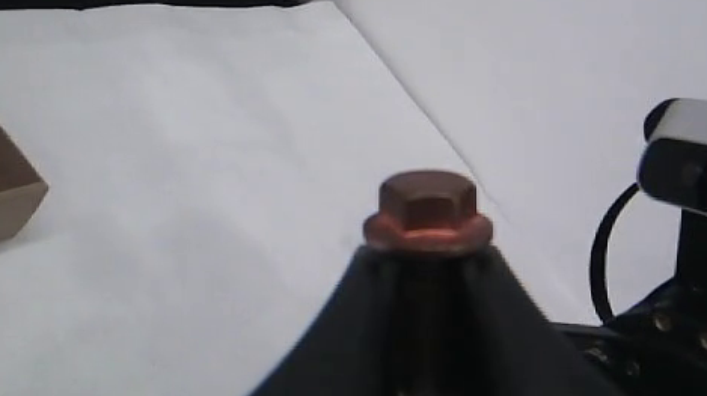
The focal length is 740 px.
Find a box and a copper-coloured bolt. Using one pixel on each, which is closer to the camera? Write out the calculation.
Box: pixel (5, 193), depth ≈ 39.7 cm
Copper-coloured bolt: pixel (427, 216), depth ≈ 10.5 cm
Comparison: 10.5 < 39.7
Answer: copper-coloured bolt
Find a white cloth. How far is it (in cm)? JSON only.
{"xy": [213, 149], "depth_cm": 60.6}
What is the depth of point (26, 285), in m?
0.426
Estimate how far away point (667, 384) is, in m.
0.208
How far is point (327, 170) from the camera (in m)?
0.691
